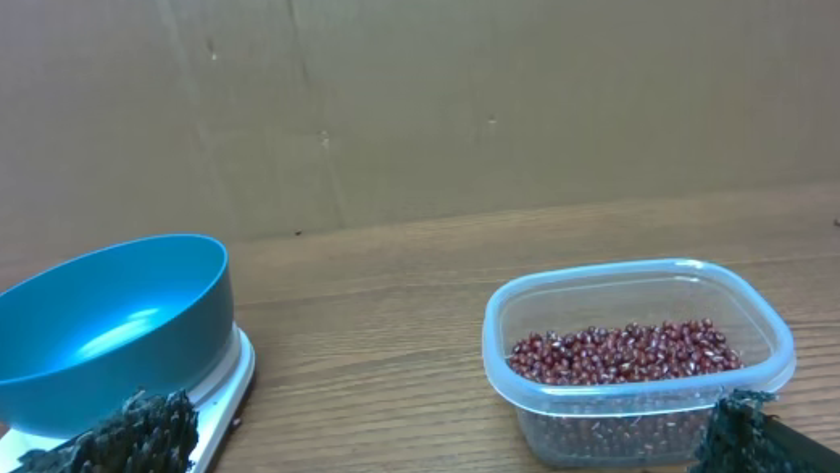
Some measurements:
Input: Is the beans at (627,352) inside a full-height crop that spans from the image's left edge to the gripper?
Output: no
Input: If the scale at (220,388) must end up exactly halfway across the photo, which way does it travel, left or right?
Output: right
